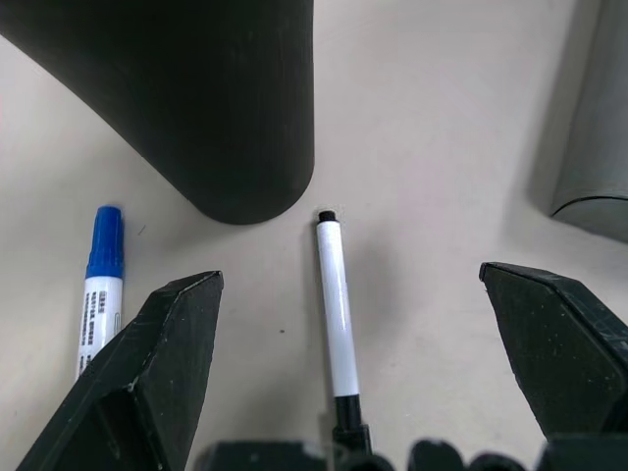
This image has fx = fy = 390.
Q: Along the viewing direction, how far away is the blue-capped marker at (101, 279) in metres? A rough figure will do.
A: 0.14
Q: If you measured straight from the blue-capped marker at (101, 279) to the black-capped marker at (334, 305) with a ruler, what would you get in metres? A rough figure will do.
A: 0.09
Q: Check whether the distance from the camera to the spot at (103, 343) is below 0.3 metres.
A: Yes
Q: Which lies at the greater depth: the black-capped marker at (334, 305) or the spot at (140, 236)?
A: spot at (140, 236)
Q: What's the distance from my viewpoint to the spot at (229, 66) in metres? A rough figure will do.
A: 0.08
